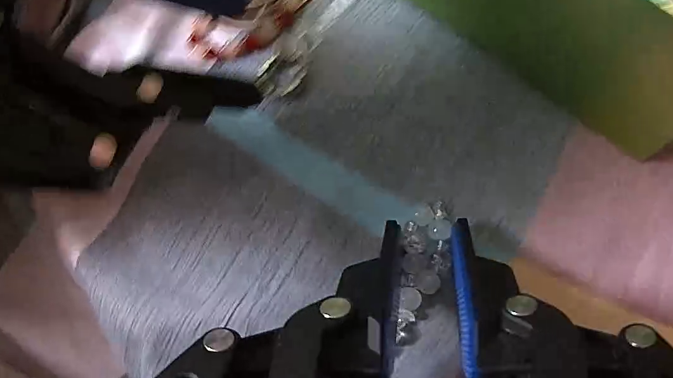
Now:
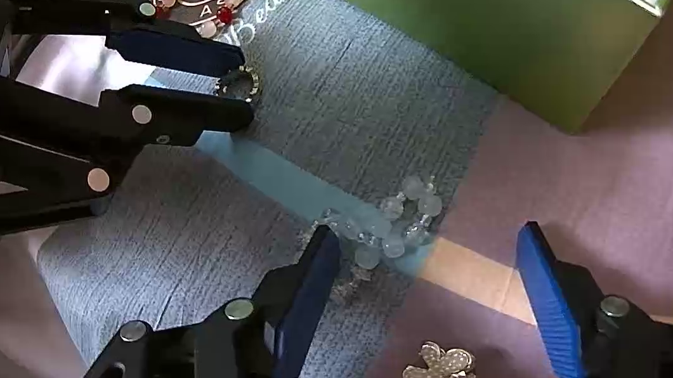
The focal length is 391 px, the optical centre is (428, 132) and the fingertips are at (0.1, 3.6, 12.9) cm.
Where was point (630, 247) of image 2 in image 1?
out of view
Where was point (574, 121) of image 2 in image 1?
[646, 150]
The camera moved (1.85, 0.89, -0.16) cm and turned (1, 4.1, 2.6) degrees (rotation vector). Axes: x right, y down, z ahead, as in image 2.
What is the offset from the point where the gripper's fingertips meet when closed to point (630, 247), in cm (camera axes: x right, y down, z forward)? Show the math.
Match in image 1: out of view, so can't triangulate
Estimated depth ~ 11.8 cm
Right of the camera ~ 7.0 cm
Down from the camera ~ 4.0 cm
Offset = (right, down, depth) - fingertips = (7.0, 4.0, 11.8) - (0.1, 3.6, 12.9) = (6.9, 0.4, -1.1) cm
Between the fingers? no
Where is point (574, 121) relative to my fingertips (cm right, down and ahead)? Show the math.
Match in image 1: (646, 150)
Lens distortion: too large to triangulate
Estimated depth ~ 12.7 cm
Right of the camera ~ 5.0 cm
Down from the camera ~ -0.4 cm
Offset = (right, down, depth) - fingertips = (5.0, -0.4, 12.7) - (0.1, 3.6, 12.9) = (4.9, -4.0, -0.2) cm
Between the fingers? no
